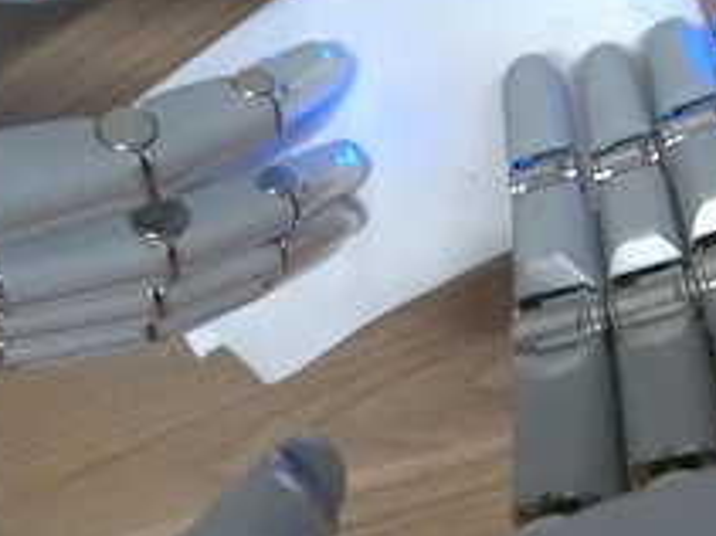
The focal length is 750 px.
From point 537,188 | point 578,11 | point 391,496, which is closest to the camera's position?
point 537,188

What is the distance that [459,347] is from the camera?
257 mm

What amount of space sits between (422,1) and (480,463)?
0.504 feet

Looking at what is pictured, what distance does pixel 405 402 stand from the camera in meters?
0.278

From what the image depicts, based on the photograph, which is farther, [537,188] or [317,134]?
[317,134]

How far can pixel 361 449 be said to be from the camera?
29.8cm

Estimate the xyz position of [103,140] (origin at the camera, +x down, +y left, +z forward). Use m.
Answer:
(-0.026, 0.054, 0.187)

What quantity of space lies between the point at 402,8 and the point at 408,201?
54 millimetres

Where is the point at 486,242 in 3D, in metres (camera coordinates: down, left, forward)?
(-0.007, -0.041, 0.232)

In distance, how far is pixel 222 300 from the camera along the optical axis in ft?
0.762

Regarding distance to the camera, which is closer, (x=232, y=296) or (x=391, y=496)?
(x=232, y=296)

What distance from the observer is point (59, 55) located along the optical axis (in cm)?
26.6

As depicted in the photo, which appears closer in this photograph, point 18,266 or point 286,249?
point 18,266

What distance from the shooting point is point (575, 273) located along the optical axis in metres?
0.121

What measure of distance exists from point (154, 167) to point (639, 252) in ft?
0.385

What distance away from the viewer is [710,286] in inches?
4.28

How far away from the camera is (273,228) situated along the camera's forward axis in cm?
22.3

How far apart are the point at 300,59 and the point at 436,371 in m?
0.110

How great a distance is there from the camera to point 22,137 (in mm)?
184

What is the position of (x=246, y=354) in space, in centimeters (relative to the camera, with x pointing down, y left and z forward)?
(3.0, 3.8, 29.5)

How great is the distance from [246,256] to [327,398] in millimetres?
84

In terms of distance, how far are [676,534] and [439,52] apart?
0.165 m

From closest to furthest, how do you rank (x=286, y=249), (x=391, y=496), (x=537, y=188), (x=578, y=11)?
1. (x=537, y=188)
2. (x=578, y=11)
3. (x=286, y=249)
4. (x=391, y=496)
